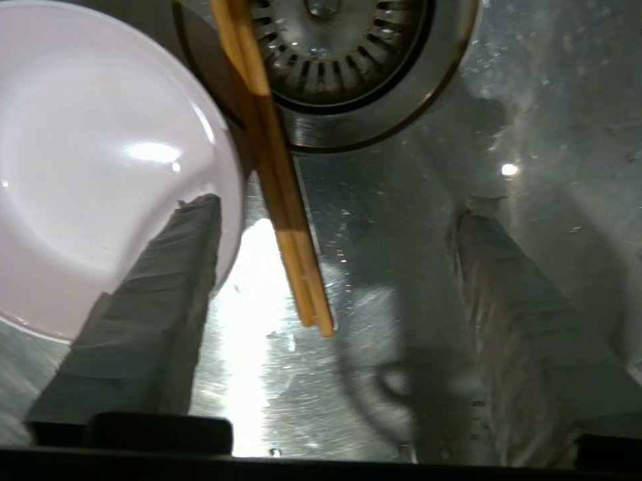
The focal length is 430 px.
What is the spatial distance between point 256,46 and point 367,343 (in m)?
0.150

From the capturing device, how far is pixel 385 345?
0.743ft

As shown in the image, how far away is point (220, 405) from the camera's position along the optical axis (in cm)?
25.0

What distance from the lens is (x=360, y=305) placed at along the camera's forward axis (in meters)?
0.221

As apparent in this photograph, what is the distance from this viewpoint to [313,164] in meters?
0.194

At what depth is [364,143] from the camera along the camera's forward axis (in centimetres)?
19.2

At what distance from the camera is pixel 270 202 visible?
191mm

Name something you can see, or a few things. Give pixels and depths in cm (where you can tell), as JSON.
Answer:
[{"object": "strainer", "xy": [346, 61], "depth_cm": 18.1}, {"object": "dish", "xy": [52, 168]}, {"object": "chopsticks", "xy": [273, 180], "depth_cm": 18.7}]

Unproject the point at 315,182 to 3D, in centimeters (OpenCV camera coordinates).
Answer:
(-0.3, -2.6, 19.7)

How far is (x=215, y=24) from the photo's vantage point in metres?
0.171

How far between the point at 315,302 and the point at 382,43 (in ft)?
0.390

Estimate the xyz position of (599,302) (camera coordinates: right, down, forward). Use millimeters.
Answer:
(140, 32, 224)

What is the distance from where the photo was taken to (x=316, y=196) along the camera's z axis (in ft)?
0.657

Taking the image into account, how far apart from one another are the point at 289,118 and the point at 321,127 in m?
0.014

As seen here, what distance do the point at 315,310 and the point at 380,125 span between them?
9.2 centimetres
